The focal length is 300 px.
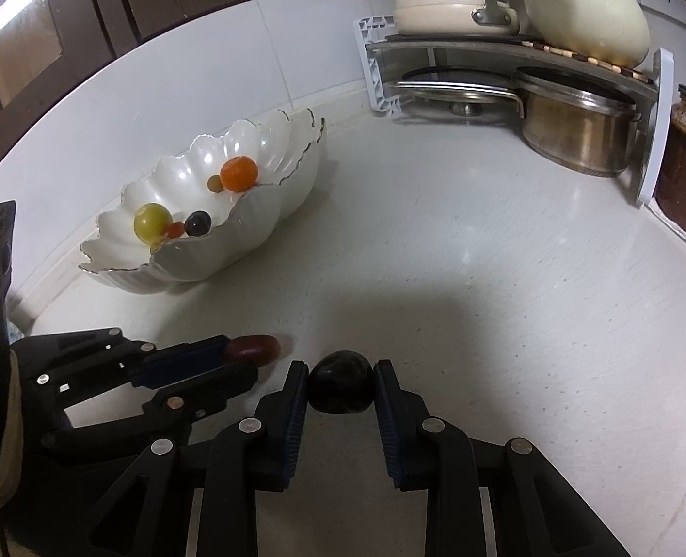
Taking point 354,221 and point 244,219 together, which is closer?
point 244,219

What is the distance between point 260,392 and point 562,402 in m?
0.16

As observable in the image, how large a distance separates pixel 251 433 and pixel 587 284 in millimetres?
207

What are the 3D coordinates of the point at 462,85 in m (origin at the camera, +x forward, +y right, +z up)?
(0.281, 0.142, 0.231)

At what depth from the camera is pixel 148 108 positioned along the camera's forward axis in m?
0.29

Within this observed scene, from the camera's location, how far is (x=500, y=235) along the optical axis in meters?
0.20

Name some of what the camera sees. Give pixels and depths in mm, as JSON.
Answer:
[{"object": "white scalloped bowl", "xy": [259, 236], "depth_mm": 209}, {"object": "date", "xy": [253, 347], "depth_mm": 144}]

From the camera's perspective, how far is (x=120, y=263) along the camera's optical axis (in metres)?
0.25

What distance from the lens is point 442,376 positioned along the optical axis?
14.0 cm

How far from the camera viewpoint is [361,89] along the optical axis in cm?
42.8

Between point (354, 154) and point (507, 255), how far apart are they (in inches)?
8.94

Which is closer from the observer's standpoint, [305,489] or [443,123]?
[305,489]

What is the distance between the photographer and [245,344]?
14.5 centimetres

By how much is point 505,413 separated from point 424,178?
0.22m

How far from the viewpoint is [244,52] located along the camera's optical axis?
1.034ft

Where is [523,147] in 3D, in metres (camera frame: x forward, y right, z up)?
(0.286, 0.216, 0.158)

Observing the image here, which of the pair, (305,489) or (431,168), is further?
(431,168)

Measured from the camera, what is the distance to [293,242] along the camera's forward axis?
0.24m
